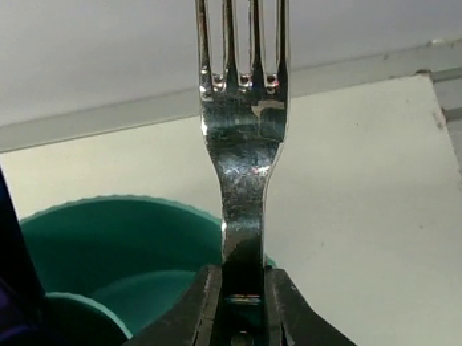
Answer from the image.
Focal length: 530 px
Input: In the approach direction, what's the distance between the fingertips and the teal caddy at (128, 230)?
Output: Roughly 4.6 centimetres.
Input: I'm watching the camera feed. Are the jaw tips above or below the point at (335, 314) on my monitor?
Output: The jaw tips appear above the point at (335, 314) in the picture.
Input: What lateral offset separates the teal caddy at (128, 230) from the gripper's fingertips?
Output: Estimate: 4.5 centimetres left.
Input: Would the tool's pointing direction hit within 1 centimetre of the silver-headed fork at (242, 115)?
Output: no
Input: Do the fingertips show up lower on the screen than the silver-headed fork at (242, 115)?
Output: Yes.
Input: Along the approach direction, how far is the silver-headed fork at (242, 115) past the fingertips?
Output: It's 2.9 centimetres.
